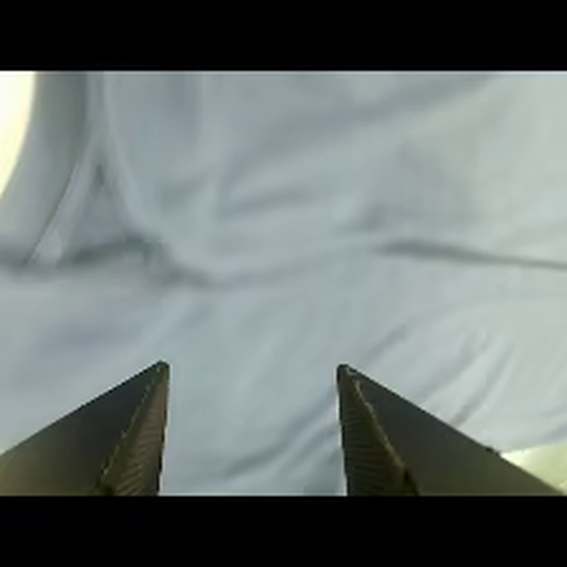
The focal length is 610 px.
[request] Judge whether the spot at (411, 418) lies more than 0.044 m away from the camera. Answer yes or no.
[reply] yes
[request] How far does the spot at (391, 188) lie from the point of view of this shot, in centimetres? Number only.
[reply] 33
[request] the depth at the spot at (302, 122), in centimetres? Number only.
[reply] 28
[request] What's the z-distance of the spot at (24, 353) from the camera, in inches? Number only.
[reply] 10
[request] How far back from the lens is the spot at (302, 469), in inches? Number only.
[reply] 16
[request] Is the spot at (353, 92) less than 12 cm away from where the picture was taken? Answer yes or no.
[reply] no
